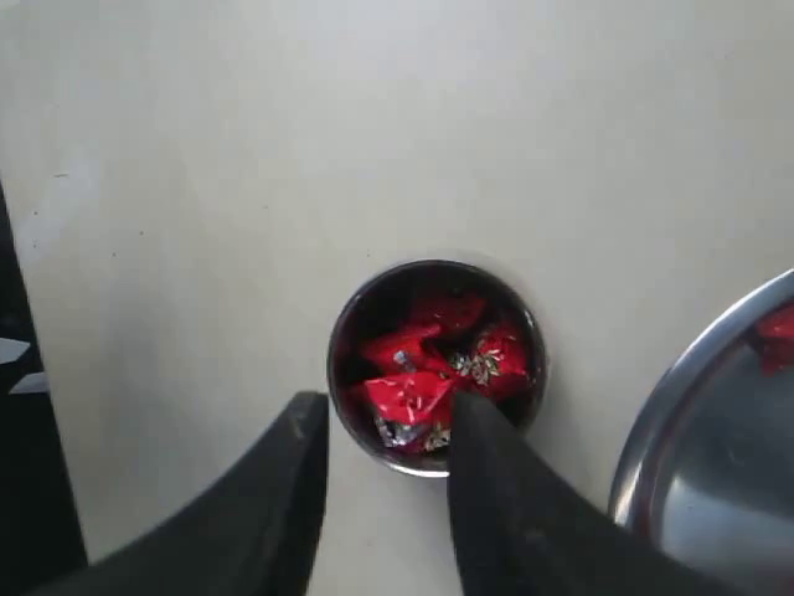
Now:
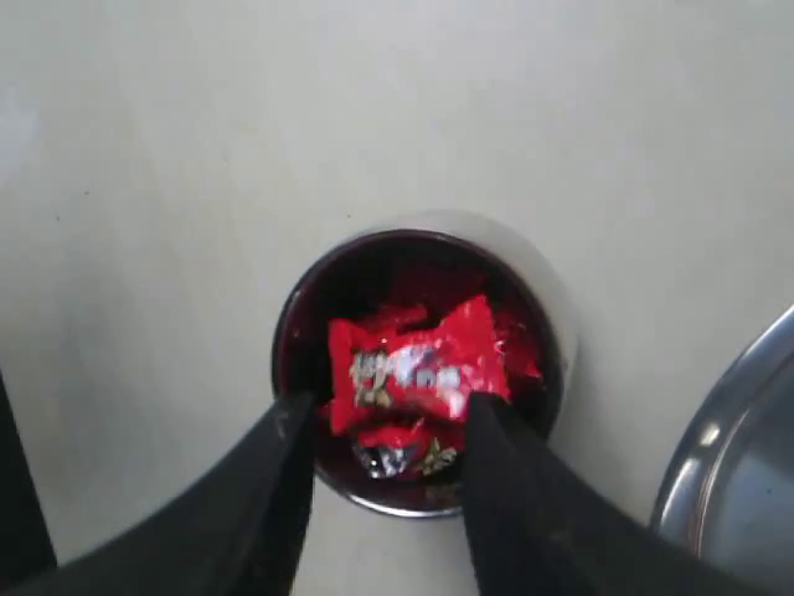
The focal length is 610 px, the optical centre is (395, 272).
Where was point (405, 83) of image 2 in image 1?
[415, 152]
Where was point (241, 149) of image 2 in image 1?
[278, 200]
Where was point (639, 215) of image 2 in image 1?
[598, 258]
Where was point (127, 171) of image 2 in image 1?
[179, 216]
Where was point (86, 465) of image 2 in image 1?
[126, 470]
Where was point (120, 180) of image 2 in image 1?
[173, 223]
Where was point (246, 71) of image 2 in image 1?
[285, 138]
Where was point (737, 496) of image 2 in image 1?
[679, 481]
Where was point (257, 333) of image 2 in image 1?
[286, 352]
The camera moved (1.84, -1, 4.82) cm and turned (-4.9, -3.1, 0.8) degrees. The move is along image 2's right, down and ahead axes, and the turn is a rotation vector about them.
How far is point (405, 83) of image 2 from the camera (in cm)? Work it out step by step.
In image 1: (415, 152)
Lens distortion: small
Corrected for the turn = (415, 152) rotated by (4.9, 3.1, -0.8) degrees = (447, 96)
Disparity in x = 447 - 405 = 42 px
Pixels from centre = 447 - 395 = 52 px
Depth = (focal length * move right - pixels from centre * move ahead) / disparity = (610 * 1.84 - 52 * 4.82) / 42 = (1122.4 - 250.64) / 42 = 871.76 / 42 = 20.8 cm
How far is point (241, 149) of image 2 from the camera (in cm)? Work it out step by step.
In image 1: (278, 200)
Lens distortion: small
Corrected for the turn = (278, 200) rotated by (4.9, 3.1, -0.8) degrees = (309, 149)
Disparity in x = 309 - 241 = 68 px
Pixels from centre = 309 - 395 = -86 px
Depth = (focal length * move right - pixels from centre * move ahead) / disparity = (610 * 1.84 - (-86) * 4.82) / 68 = (1122.4 - (-414.52)) / 68 = 1536.92 / 68 = 22.6 cm
